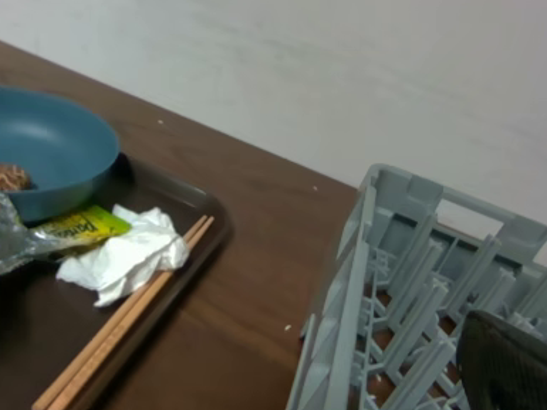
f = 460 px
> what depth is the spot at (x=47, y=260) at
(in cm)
The spot at (x=47, y=260) sits about 32.1 centimeters away.
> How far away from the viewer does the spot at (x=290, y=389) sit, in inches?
12.4 inches, roughly.
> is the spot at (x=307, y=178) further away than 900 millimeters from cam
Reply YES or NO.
NO
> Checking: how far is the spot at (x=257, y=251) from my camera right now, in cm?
Somewhere near 43.5 centimeters.
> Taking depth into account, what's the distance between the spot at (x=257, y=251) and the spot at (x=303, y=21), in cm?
I get 30.0 centimeters.
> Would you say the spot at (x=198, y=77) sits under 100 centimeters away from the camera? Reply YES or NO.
YES
